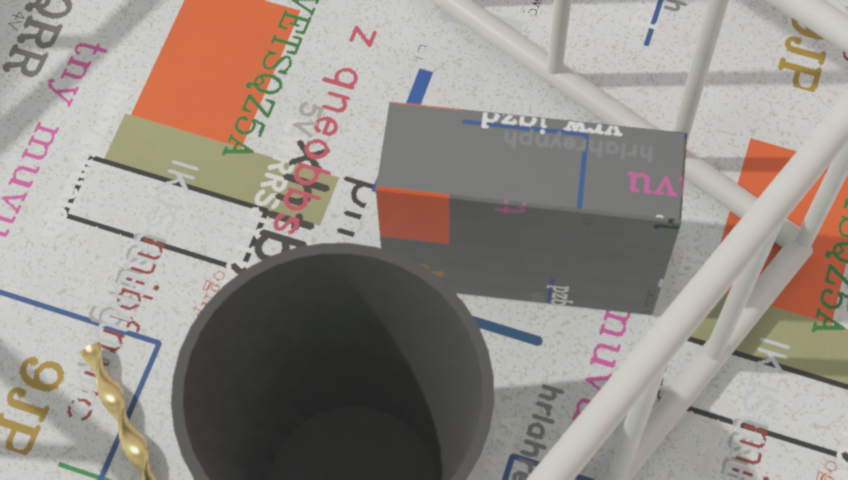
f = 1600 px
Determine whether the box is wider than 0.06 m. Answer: yep
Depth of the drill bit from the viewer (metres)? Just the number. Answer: 0.486
